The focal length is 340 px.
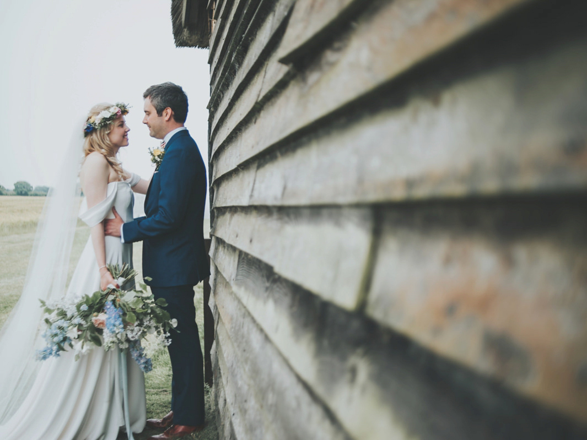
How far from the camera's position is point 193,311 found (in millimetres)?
2816

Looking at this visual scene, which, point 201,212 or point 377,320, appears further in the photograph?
point 201,212

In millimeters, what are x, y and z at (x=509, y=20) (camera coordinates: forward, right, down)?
(343, 213, -198)

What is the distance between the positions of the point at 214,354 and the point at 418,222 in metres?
2.82

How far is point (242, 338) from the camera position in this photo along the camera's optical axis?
1.36m

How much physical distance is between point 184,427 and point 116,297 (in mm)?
1219

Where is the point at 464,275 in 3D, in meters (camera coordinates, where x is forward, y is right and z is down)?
(0.39, 0.19, 0.06)

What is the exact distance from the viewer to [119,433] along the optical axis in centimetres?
292

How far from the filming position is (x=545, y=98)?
313 millimetres

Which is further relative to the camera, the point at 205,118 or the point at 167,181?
the point at 205,118

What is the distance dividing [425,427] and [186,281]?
2491 millimetres

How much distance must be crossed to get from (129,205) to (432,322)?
10.2ft

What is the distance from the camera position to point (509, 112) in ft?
1.13

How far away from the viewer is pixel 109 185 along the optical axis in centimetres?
286

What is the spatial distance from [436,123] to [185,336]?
2768 millimetres

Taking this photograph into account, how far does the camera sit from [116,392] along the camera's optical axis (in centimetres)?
279

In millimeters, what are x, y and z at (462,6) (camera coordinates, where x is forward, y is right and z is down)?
(392, 192, -244)

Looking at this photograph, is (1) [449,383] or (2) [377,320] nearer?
(1) [449,383]

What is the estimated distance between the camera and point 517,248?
337 millimetres

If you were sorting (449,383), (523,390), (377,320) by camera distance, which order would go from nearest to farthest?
(523,390)
(449,383)
(377,320)

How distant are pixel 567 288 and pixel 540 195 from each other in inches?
3.3

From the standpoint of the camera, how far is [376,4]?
1.87 feet

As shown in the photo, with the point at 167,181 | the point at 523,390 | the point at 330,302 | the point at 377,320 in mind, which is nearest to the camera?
the point at 523,390
